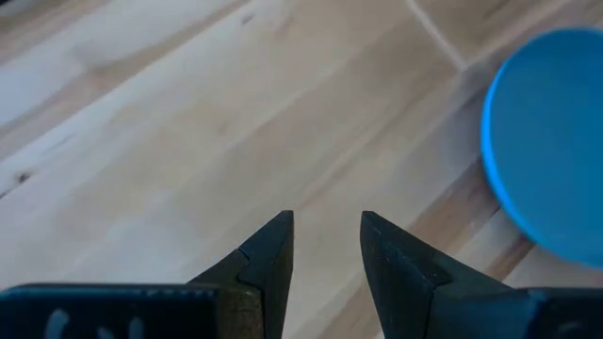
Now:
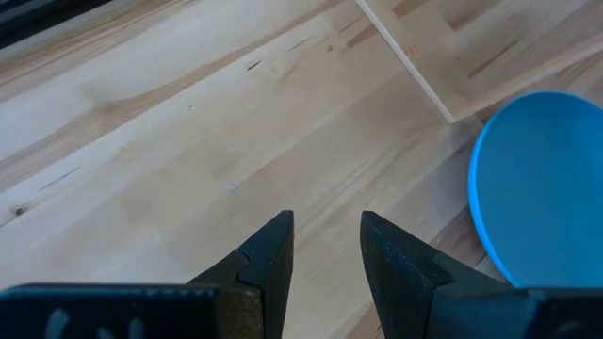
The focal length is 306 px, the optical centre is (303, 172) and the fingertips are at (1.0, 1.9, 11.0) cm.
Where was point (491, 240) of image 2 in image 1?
[507, 194]
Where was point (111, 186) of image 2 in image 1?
[111, 150]
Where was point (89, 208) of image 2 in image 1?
[91, 172]
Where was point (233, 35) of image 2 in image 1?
out of view
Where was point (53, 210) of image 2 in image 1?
[55, 175]
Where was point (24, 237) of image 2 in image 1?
[29, 203]
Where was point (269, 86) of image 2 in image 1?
[266, 41]
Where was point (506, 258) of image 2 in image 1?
[523, 212]
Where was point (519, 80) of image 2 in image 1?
[537, 9]
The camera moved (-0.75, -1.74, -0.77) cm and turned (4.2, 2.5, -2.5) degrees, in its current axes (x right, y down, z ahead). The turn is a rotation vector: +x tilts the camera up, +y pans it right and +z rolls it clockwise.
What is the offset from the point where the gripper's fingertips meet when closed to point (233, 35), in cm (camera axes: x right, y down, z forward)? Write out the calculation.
In image 1: out of view, so can't triangulate
Estimated depth ≈ 26.3 cm
Right of the camera ≈ -6.1 cm
Down from the camera ≈ -11.9 cm
From the fingertips = (right, down, depth) − fingertips = (-6.1, -11.9, 26.3) − (1.0, 1.9, 11.0) = (-7.1, -13.8, 15.3) cm
Between the fingers? no
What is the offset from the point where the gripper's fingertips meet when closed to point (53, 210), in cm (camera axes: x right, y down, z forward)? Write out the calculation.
In image 1: (55, 175)
Lens distortion: small
Without the rotation = (55, 175) rotated by (-4.2, -2.5, 2.5) degrees = (31, 186)
Disparity in y = 186 − 210 = -24 px
Pixels from centre = 186 − 172 = 14 px
Depth = (focal length × move down − pixels from centre × move ahead) ÷ disparity = (306 × (-1.74) − 14 × (-0.77)) ÷ (-24) = (-532.44 − (-10.78)) ÷ (-24) = -521.66 ÷ (-24) = 21.7 cm
Right of the camera ≈ -18.0 cm
Down from the camera ≈ 2.7 cm
From the fingertips = (right, down, depth) − fingertips = (-18.0, 2.7, 21.7) − (1.0, 1.9, 11.0) = (-19.0, 0.8, 10.7) cm
Between the fingers? no
